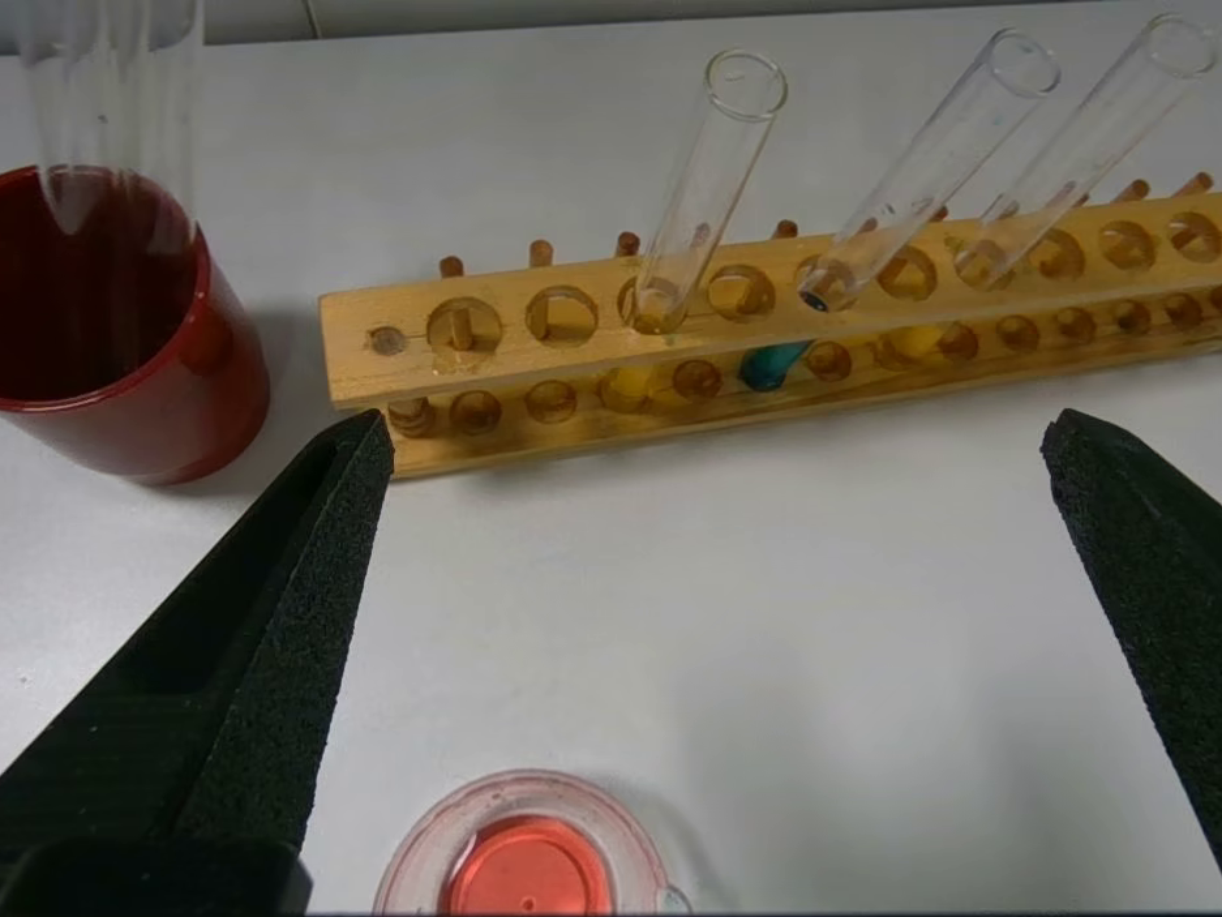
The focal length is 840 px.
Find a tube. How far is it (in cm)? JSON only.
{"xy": [1167, 56], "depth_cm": 19.9}
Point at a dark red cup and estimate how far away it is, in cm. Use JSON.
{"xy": [142, 402], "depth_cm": 24.6}
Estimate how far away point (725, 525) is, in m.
0.341
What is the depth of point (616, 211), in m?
0.379
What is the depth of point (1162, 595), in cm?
9.4
